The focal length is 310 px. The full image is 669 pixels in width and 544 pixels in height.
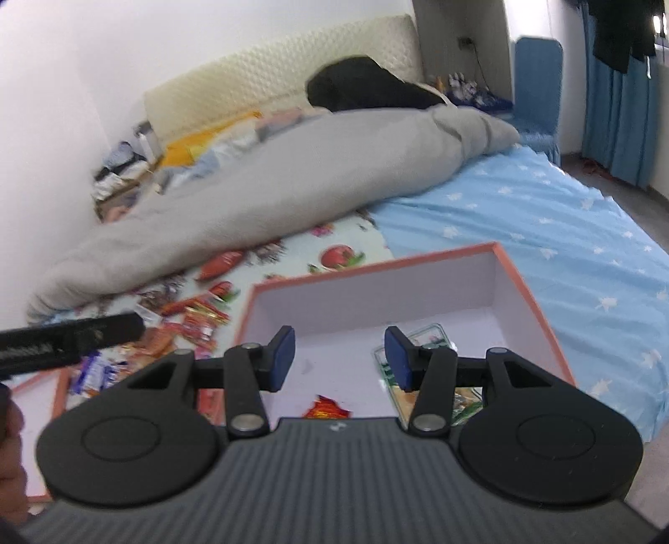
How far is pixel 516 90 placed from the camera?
1.357 m

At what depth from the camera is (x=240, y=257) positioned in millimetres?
657

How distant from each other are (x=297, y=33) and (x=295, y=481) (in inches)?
80.86

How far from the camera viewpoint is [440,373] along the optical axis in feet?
0.250

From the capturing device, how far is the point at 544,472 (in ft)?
0.117

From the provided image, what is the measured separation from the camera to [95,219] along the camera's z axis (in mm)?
1533

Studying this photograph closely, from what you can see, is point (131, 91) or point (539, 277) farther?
point (131, 91)

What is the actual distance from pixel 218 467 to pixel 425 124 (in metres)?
0.837

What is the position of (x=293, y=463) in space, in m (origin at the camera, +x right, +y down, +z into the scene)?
(-0.008, 0.035, 0.045)

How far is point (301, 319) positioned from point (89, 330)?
1.081 ft

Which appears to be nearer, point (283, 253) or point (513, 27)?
point (283, 253)

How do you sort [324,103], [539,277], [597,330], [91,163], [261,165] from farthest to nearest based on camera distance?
[91,163]
[324,103]
[261,165]
[539,277]
[597,330]

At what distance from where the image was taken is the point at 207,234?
655 millimetres

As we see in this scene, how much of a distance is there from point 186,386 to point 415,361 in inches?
2.71

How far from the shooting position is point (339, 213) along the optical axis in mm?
692

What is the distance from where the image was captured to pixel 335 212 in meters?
0.687

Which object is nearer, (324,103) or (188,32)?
(324,103)

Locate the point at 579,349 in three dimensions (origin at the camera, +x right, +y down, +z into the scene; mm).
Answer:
(320, 121, 310)

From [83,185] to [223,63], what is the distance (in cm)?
117.4

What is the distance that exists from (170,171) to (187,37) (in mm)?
1064

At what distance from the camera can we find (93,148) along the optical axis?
1543 mm

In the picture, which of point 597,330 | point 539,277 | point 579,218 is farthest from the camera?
point 579,218

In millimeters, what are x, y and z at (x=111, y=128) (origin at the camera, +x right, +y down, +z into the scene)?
(-1670, -957, 1663)
